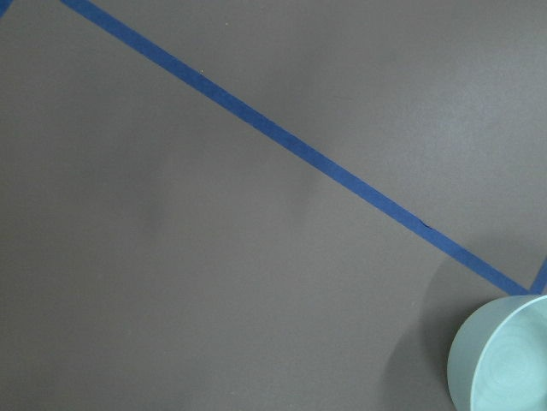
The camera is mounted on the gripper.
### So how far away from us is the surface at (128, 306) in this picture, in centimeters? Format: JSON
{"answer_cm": 24.6}

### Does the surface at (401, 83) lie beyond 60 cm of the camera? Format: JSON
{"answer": false}

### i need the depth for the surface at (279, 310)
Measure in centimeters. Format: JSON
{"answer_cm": 25.6}

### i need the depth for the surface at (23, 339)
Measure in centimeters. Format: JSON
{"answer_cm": 23.8}

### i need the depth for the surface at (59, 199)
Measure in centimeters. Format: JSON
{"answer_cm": 24.1}

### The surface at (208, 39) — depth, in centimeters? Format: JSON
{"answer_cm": 25.2}

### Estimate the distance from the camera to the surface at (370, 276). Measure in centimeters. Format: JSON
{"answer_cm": 26.4}

